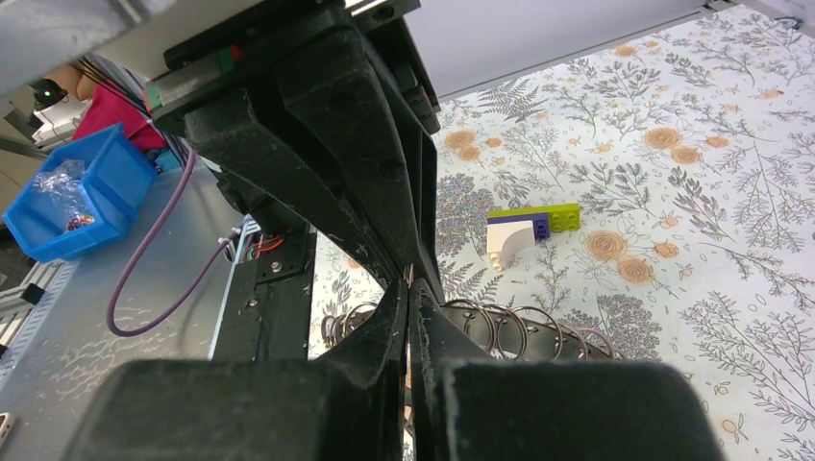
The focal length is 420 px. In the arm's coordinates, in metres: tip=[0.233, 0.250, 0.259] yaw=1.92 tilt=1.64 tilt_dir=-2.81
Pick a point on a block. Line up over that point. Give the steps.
Block: pixel (510, 235)
Spot straight below the gripper: below the image
Gap right in the image ≈ 0.041 m
Gap up in the image ≈ 0.213 m
Image right, in the arm's axes = (cos(yaw), sin(yaw)) = (cos(1.92), sin(1.92)) = (-0.342, 0.940)
Image up, in the arm's axes = (-sin(yaw), cos(yaw)) = (-0.940, -0.342)
Move = gap right * image right + gap up * image up = 0.041 * (-0.342, 0.940) + 0.213 * (-0.940, -0.342) = (-0.214, -0.034) m
New position = tip + move = (0.233, 0.250) + (-0.214, -0.034) = (0.019, 0.216) m
Length of the move = sqrt((-0.214)^2 + (-0.034)^2) = 0.217 m
Lined up to begin with (within 0.02 m)? 0.217 >= 0.02, so no
